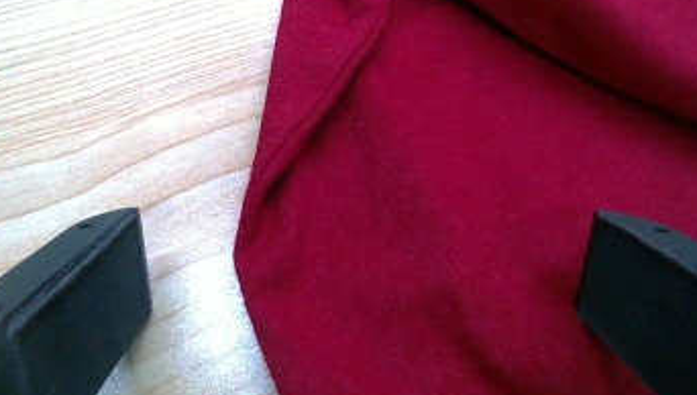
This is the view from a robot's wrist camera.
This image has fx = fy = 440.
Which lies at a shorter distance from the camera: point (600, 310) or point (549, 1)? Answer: Point (600, 310).
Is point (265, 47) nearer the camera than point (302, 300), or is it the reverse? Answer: Point (302, 300).
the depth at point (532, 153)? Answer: 4.3 inches.
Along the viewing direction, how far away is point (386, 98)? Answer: 4.4 inches.
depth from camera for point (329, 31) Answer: 4.5 inches.
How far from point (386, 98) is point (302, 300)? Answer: 2.1 inches.
